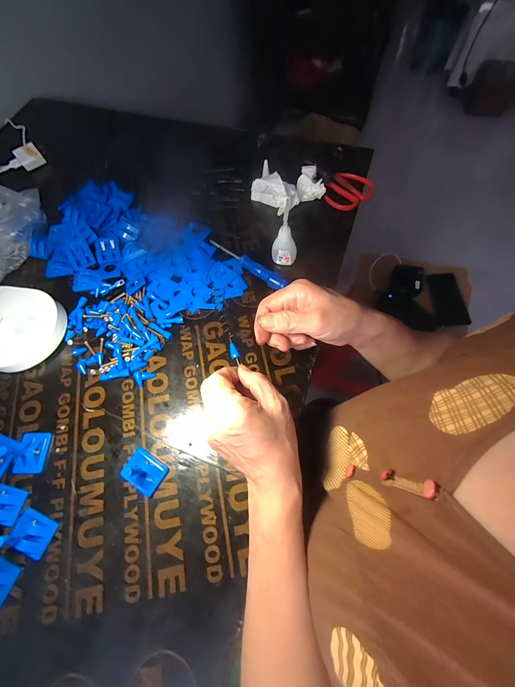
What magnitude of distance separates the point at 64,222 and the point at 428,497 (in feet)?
1.96

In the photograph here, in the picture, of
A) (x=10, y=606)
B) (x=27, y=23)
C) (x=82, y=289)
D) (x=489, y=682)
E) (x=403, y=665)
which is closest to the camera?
(x=489, y=682)

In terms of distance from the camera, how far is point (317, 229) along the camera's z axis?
0.45 meters

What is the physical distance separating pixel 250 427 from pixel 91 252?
15.74 inches

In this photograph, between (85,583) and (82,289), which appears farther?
(82,289)

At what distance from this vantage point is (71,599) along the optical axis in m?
0.27

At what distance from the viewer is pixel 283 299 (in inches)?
11.22

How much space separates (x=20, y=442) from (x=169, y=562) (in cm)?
22.9

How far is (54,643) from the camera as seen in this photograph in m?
0.26

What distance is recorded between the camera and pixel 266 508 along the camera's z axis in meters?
0.23

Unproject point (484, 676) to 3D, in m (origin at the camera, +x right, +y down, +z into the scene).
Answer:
(0.098, 0.144, 0.118)

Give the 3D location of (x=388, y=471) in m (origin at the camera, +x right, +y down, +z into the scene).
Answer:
(0.100, 0.097, 0.207)

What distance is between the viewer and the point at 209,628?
256mm

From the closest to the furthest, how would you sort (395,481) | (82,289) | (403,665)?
(403,665), (395,481), (82,289)

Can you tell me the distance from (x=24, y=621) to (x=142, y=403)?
224 millimetres

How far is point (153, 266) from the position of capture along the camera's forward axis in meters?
0.42

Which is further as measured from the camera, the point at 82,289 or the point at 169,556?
the point at 82,289

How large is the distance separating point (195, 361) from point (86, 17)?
1.56 metres

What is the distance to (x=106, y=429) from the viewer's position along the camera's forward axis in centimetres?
33.4

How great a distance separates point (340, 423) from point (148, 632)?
268 millimetres

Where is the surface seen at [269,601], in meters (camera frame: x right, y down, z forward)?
(0.009, 0.198, 0.209)

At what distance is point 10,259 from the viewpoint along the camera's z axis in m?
0.44

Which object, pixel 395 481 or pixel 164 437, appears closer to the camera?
pixel 395 481
